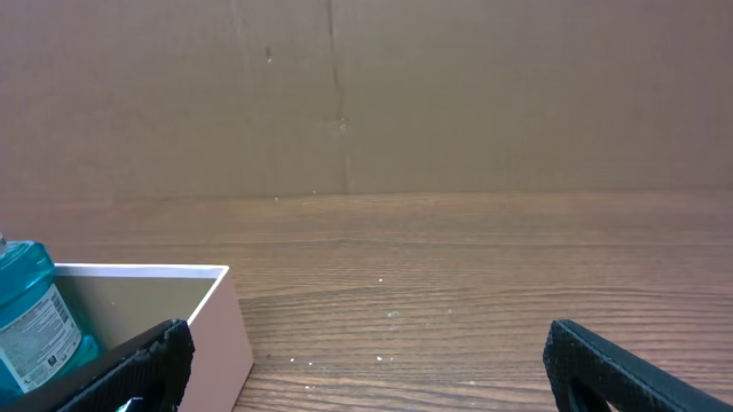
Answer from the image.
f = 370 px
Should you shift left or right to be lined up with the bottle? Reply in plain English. From what I can see, left.
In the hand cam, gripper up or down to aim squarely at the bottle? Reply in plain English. That's a move down.
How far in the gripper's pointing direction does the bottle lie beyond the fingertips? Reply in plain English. Roughly 0.130 m ahead of the tips.
